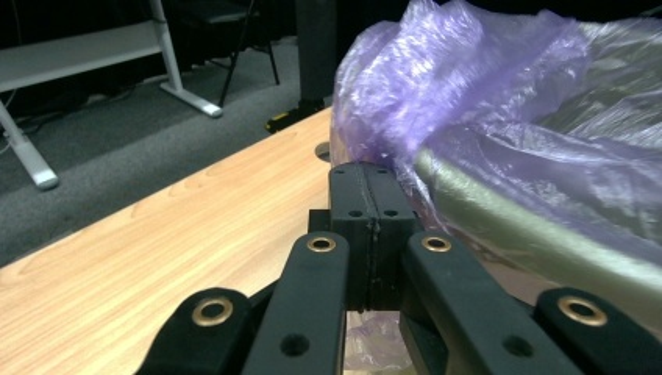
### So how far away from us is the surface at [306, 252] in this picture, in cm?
7.2 centimetres

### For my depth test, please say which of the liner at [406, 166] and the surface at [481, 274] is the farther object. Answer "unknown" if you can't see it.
the liner at [406, 166]

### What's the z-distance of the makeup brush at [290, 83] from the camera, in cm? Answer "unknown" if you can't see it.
unknown

